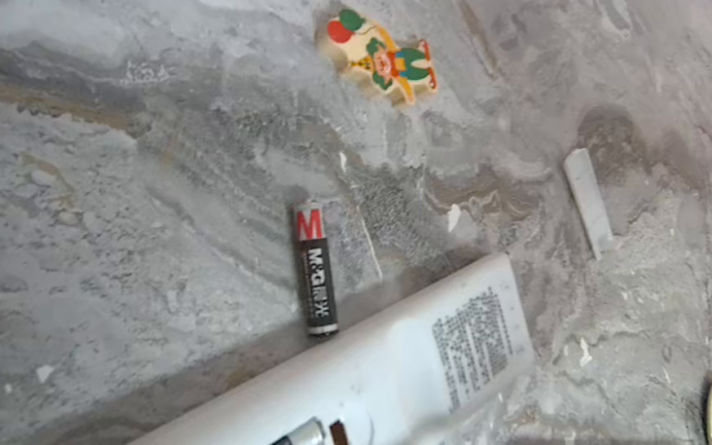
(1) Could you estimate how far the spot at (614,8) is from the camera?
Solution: Looks like 37.6 centimeters.
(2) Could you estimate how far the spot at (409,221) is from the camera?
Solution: Looks like 22.6 centimeters.
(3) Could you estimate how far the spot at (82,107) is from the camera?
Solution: Looks like 15.6 centimeters.
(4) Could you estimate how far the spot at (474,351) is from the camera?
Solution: Looks like 21.2 centimeters.
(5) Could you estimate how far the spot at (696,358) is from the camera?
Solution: Looks like 38.4 centimeters.
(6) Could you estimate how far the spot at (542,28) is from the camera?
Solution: Looks like 31.0 centimeters.
